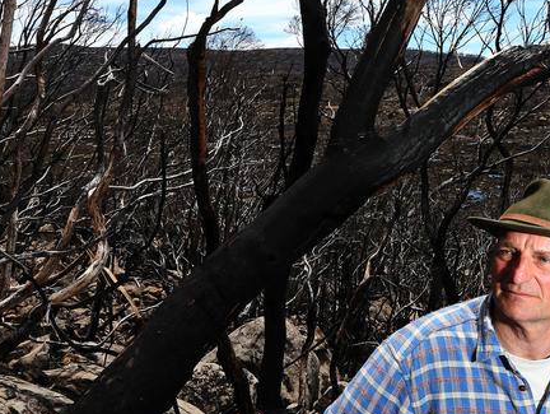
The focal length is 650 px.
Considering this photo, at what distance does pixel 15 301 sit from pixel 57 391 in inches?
23.4

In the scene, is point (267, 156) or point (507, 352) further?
point (267, 156)

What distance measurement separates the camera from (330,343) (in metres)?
5.76

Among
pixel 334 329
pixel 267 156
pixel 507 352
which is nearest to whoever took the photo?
pixel 507 352

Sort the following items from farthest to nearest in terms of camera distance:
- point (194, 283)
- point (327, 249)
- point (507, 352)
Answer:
point (327, 249) → point (194, 283) → point (507, 352)

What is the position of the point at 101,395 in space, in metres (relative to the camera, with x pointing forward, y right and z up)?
(2.06, -0.53, -0.58)

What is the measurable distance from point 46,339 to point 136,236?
202 inches

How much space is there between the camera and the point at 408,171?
7.22 feet

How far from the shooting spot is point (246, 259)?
6.89ft

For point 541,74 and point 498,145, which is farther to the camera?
point 498,145

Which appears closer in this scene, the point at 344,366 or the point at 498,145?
the point at 498,145

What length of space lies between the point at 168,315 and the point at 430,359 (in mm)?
877

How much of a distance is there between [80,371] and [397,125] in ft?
7.85

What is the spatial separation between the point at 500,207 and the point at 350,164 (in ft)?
10.3

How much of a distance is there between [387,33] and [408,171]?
0.48 meters

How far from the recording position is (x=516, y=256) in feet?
5.38

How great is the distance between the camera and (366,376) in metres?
1.62

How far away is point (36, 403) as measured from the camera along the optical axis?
2.82 m

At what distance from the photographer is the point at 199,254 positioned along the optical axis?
5369 mm

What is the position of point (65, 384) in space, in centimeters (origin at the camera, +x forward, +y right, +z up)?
(345, -107, -91)

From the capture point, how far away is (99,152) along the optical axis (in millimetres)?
3221

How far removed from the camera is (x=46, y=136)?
3.29 metres

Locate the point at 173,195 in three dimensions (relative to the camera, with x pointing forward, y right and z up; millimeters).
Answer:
(9264, -1416, 164)
